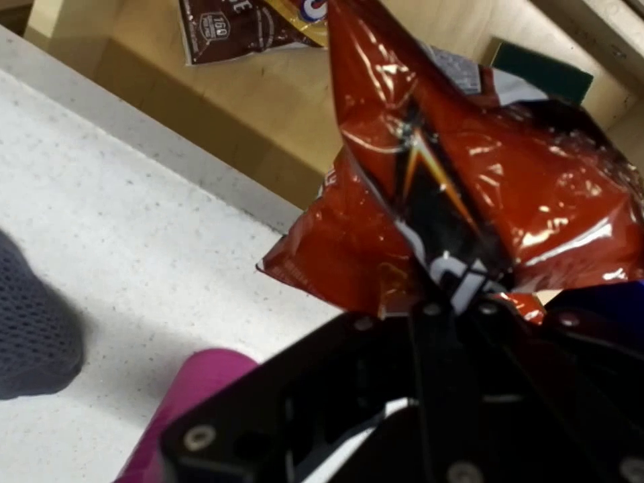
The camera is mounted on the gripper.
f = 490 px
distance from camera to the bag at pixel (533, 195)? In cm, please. 12.5 centimeters
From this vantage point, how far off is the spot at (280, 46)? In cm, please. 33.3 centimeters
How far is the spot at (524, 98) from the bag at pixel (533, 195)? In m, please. 0.031 meters
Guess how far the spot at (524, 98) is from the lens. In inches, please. 5.4 inches
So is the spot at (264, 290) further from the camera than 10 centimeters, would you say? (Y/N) Y
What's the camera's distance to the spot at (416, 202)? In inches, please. 5.1 inches
